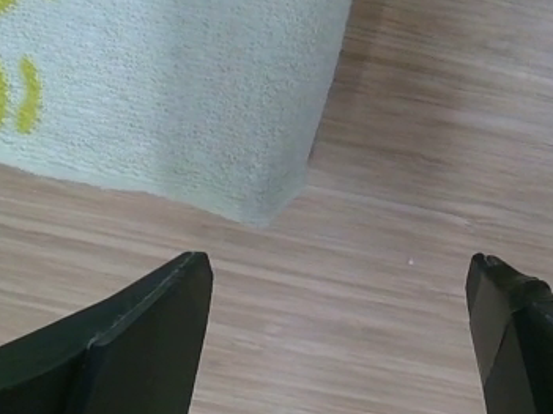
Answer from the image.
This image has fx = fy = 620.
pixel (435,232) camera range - 20 cm
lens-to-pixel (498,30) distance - 17 cm
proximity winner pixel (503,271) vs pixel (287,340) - Pixel (503,271)
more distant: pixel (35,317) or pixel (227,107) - Pixel (35,317)
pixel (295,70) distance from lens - 16 cm
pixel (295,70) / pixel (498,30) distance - 6 cm
